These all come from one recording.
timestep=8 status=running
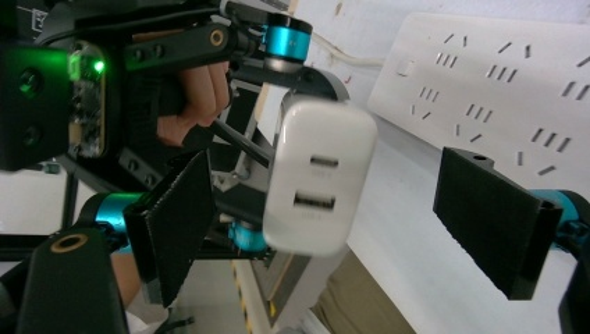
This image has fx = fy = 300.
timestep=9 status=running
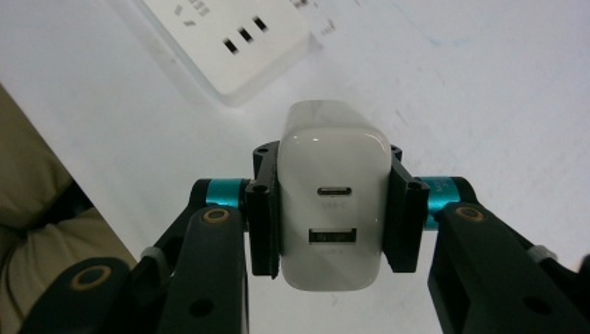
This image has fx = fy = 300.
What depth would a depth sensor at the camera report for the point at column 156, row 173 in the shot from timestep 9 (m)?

It's 0.241 m away.

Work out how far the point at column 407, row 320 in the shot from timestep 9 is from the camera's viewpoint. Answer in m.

Depth: 0.233 m.

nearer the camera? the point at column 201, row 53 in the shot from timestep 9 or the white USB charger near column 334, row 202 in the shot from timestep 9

Going with the white USB charger near column 334, row 202 in the shot from timestep 9.

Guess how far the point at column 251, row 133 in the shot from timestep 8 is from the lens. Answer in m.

About 2.431 m from the camera.

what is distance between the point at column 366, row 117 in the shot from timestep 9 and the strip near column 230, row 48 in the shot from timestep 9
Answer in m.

Roughly 0.120 m in a straight line.

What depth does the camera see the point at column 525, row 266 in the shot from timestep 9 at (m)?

0.056 m.

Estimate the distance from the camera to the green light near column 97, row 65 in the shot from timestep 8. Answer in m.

I'd estimate 0.120 m.

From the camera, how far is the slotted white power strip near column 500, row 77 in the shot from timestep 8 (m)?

0.178 m from the camera.

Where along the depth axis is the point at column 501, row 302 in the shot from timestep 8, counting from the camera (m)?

The camera is 0.183 m from the point at column 501, row 302 in the shot from timestep 8.

